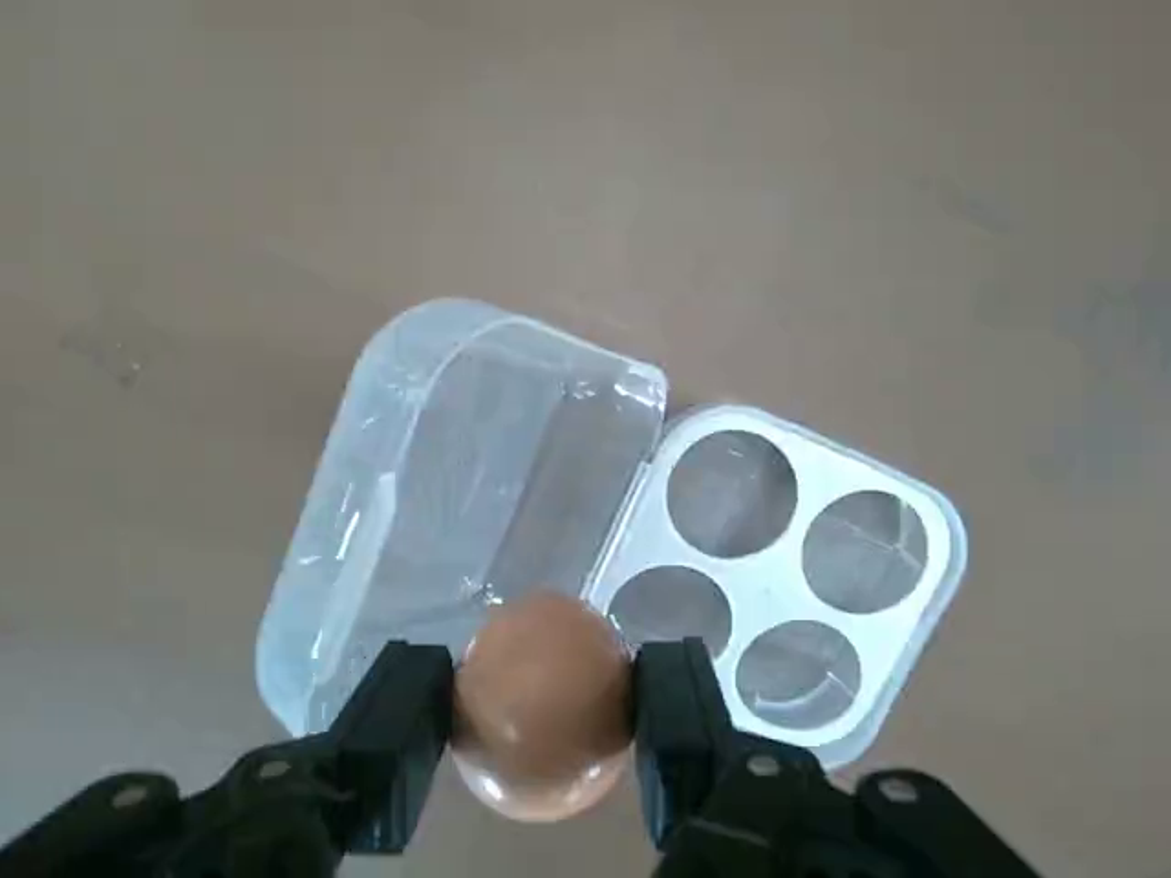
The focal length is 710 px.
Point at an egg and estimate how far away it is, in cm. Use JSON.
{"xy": [542, 675], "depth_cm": 12.2}
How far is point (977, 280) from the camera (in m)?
0.24
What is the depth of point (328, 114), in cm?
22.9
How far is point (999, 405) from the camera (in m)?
0.24
